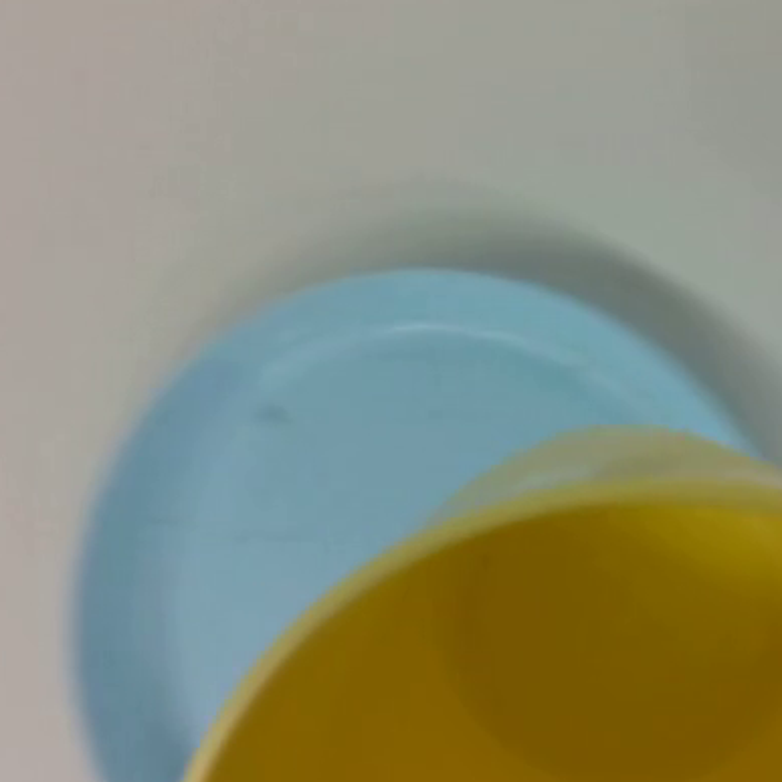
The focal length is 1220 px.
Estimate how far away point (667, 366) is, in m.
0.33
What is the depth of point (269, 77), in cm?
34.3
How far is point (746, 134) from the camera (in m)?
0.33
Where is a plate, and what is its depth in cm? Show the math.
Location: (302, 463)
Edges: (76, 667), (607, 315)
Apparent span = sqrt((607 - 76)^2 + (667 - 315)^2) = 637 px
True span: about 16.9 cm
Depth = focal length * true span / apparent span = 1220 * 16.9 / 637 = 32.4 cm
